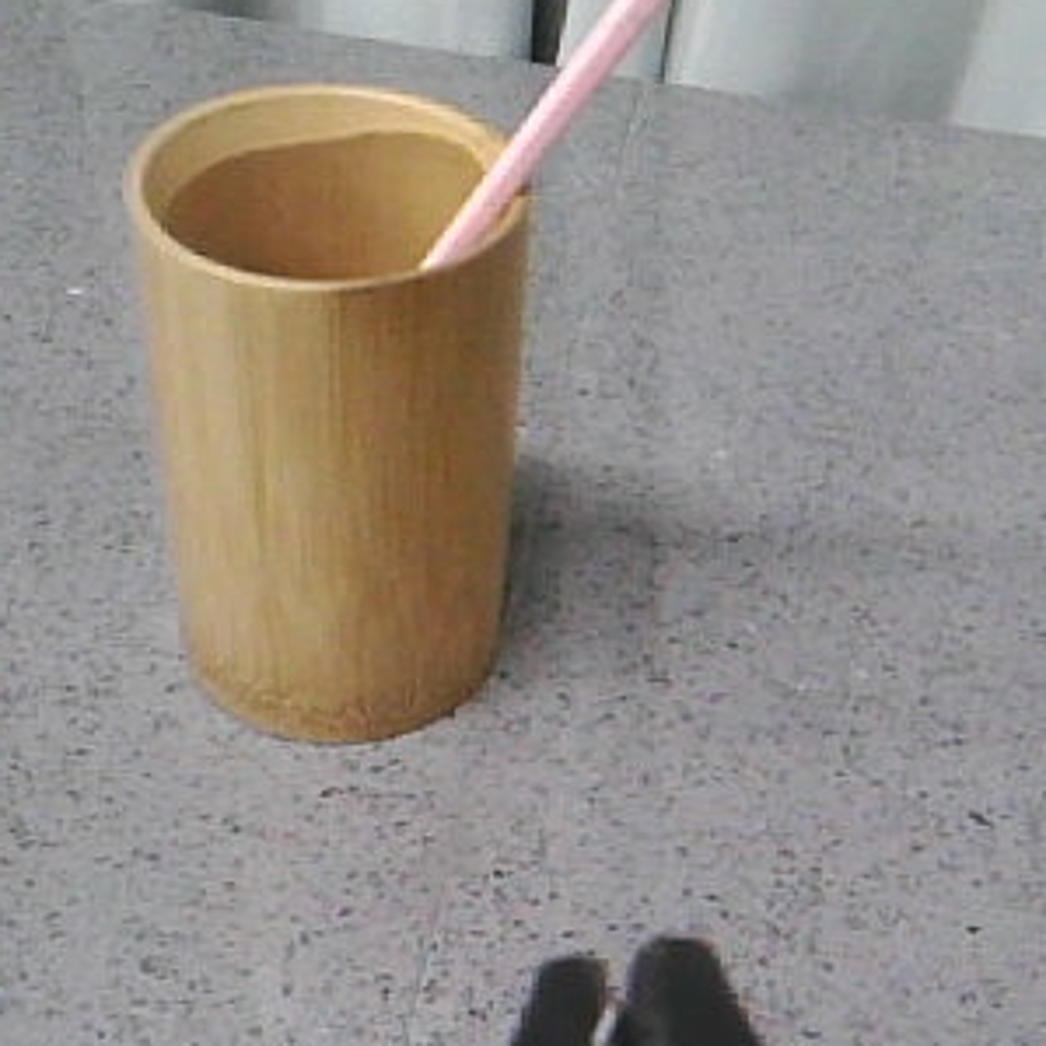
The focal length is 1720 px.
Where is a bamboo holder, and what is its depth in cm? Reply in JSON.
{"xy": [334, 386], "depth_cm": 33.7}
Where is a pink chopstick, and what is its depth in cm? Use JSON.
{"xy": [606, 54], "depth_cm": 31.0}
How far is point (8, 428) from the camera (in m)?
0.487
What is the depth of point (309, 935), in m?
0.370
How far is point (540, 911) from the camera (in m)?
0.380
